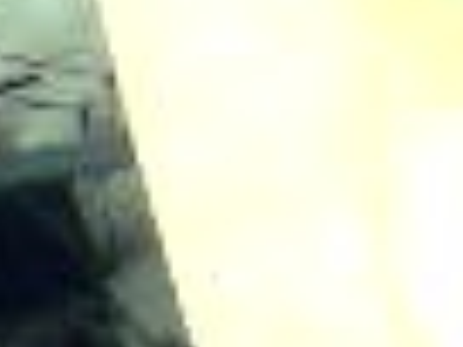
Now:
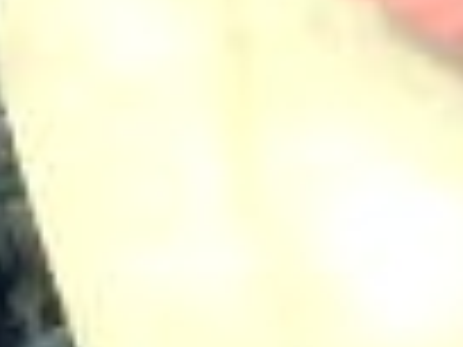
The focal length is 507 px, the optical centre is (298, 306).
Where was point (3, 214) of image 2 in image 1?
[101, 189]
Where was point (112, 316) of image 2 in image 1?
[202, 190]
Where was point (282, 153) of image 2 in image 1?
out of view
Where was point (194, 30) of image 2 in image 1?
out of view
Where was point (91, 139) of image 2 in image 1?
out of view
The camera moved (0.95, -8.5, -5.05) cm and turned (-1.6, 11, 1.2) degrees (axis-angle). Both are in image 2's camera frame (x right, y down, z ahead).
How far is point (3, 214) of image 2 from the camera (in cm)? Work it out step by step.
Same point in image 1: (101, 189)
Lens distortion: too large to triangulate
Estimated depth ≈ 163.2 cm
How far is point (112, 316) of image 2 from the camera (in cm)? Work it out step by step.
Same point in image 1: (202, 190)
Lens distortion: too large to triangulate
Estimated depth ≈ 33.9 cm
